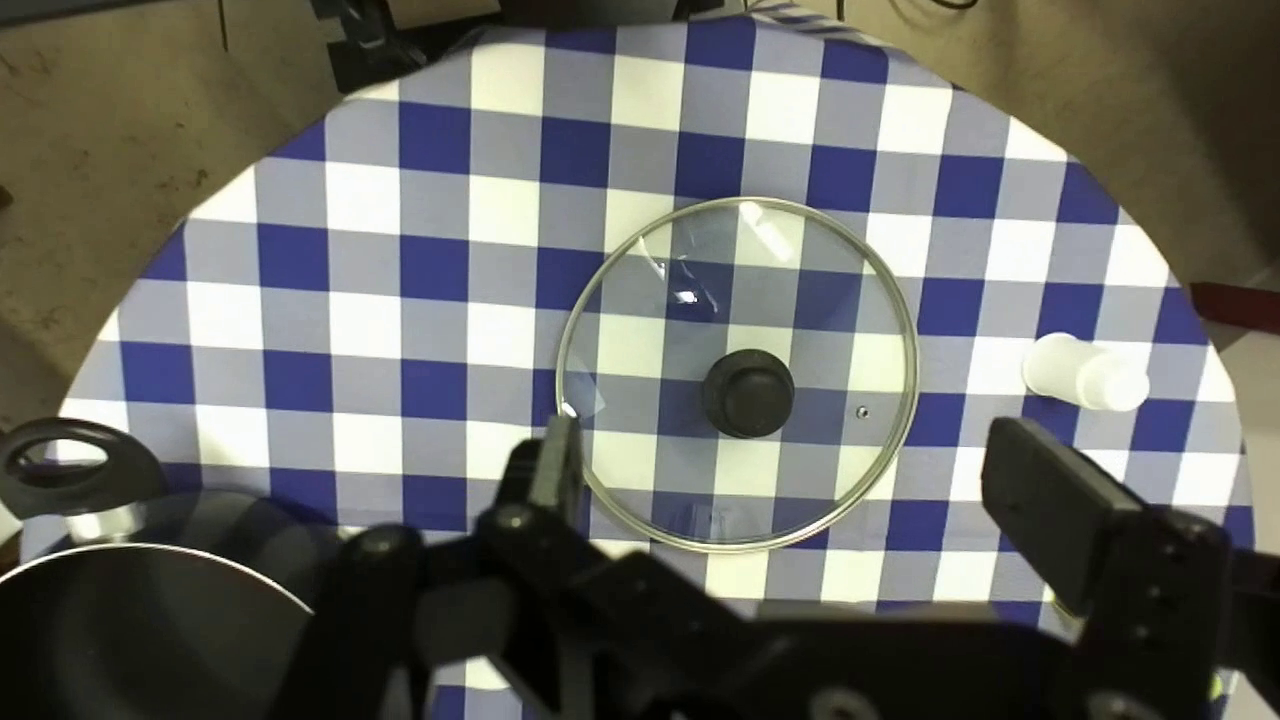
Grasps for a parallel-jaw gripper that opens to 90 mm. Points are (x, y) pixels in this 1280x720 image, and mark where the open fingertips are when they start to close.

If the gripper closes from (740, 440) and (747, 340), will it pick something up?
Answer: Yes

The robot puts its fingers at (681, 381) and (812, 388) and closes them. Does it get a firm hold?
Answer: Yes

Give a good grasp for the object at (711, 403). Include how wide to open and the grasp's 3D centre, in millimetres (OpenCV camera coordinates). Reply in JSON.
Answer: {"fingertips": [[696, 427], [794, 353]], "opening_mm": 79, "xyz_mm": [68, 19, 474]}

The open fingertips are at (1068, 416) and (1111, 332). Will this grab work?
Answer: Yes

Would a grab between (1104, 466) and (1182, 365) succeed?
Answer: No

